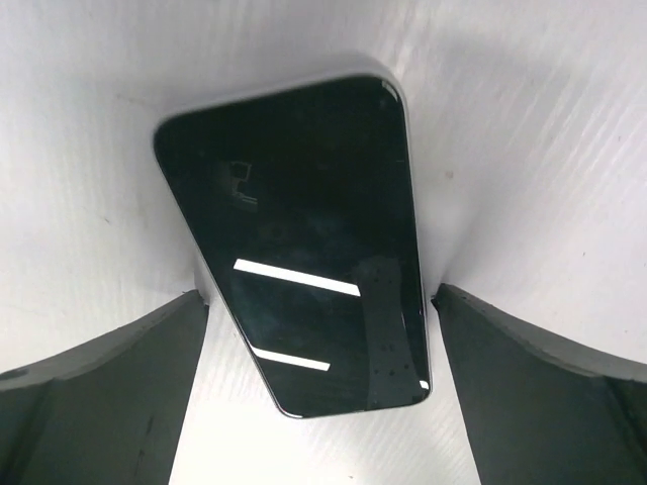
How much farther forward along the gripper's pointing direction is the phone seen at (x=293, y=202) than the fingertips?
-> 0.9 cm
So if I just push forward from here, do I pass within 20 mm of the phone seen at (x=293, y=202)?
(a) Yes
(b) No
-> (b) No
